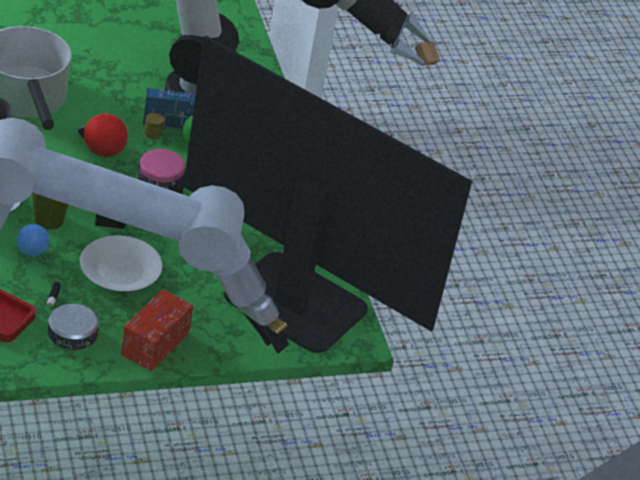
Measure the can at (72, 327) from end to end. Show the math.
True size ≈ 8.4 cm
Edges: (48, 327), (98, 327)
Size in the image = 98 − 48 = 50 px
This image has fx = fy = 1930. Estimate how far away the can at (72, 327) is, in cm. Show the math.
Depth = focal length × true size / size in the image = 1930 × 8.4 / 50 = 324.2 cm
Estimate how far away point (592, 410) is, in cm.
459.0
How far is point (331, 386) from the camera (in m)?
4.518
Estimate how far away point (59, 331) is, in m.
3.233
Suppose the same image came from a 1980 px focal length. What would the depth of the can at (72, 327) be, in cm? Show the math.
Depth = focal length × true size / size in the image = 1980 × 8.4 / 50 = 332.6 cm
